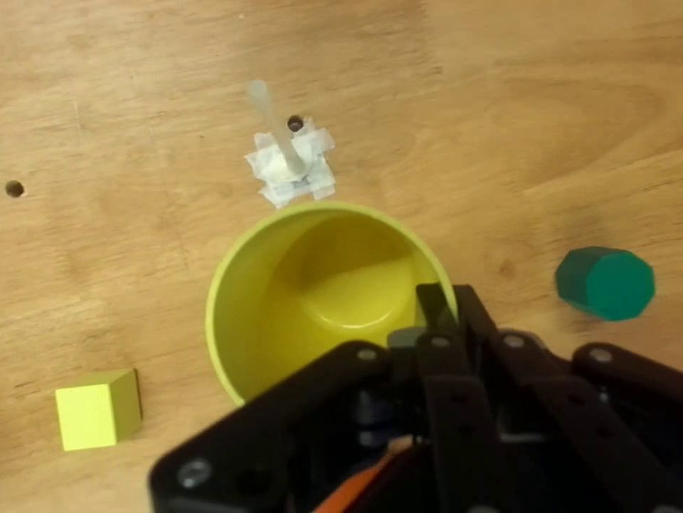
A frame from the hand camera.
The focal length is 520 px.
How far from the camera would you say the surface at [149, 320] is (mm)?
roughly 304 mm
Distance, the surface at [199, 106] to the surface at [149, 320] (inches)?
roughly 4.9 in
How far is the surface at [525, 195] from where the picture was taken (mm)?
roughly 309 mm
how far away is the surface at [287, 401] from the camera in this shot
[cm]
roughly 10.3 cm
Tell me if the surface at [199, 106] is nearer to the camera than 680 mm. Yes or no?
yes
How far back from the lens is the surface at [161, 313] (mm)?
roughly 304 mm
